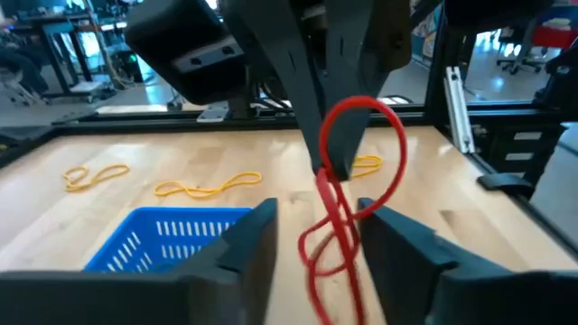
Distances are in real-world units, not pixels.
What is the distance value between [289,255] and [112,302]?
254mm

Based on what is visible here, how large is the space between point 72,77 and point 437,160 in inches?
185.84

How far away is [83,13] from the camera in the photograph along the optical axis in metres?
3.739

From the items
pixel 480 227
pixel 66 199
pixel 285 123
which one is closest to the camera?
pixel 480 227

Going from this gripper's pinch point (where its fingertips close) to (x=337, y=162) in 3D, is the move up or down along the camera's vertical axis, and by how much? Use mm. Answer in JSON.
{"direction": "up", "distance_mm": 20}

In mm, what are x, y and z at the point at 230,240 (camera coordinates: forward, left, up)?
(72, 15, -19)

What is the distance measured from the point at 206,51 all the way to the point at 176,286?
136 mm

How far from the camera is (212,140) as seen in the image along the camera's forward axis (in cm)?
51.8

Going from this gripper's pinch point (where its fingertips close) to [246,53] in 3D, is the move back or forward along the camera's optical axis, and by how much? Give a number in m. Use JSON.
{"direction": "forward", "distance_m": 0.023}

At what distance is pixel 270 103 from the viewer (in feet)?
1.892

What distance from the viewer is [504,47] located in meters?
4.094

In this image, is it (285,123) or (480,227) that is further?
(285,123)

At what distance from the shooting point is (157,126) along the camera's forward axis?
0.559 metres

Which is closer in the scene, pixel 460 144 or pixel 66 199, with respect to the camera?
pixel 66 199

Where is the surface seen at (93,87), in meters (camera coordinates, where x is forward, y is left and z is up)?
(3.702, 2.528, 1.002)

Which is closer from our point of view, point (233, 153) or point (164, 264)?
point (164, 264)

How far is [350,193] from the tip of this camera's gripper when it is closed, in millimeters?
263

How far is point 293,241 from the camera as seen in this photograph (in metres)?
0.296

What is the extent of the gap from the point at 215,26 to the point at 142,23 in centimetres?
3.3

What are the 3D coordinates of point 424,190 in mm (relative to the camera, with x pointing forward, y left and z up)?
(364, -167, -31)

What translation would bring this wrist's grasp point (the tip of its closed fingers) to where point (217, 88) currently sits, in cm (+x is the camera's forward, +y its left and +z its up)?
(6.1, 5.3, 6.4)

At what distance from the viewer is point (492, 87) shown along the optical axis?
10.638ft

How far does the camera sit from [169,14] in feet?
0.422

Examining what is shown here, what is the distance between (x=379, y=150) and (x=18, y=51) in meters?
4.684

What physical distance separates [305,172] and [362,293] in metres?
0.199

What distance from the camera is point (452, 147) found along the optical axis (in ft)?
1.513

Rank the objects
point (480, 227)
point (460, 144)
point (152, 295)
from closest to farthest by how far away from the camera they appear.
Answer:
point (152, 295)
point (480, 227)
point (460, 144)
